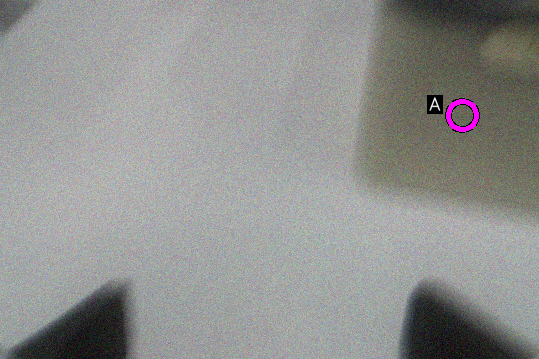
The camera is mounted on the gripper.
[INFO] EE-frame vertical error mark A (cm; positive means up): 0.2
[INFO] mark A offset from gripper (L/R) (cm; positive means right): 16.2
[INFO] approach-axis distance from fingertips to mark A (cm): 27.0
